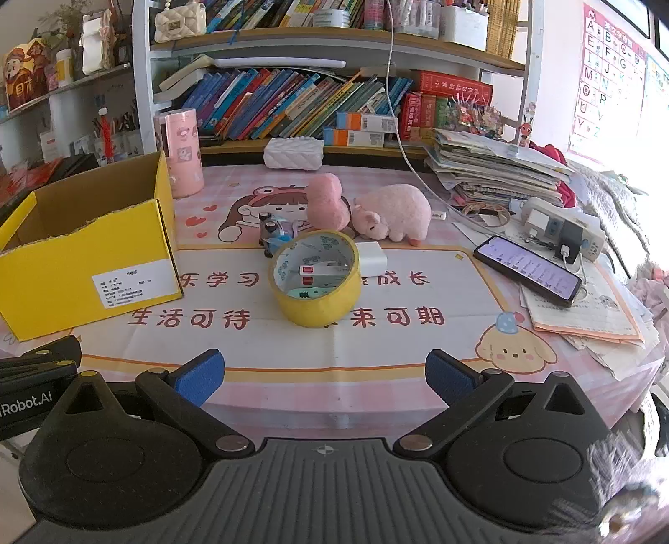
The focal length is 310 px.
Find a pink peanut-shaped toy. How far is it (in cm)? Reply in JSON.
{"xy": [328, 203], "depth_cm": 38.5}
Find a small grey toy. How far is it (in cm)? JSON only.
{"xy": [272, 230], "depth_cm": 35.8}
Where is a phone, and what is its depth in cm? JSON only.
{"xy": [529, 270], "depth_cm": 35.0}
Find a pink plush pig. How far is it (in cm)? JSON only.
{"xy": [393, 211], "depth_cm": 37.9}
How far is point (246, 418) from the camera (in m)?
0.219
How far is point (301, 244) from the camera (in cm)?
31.1
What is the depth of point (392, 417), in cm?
22.0
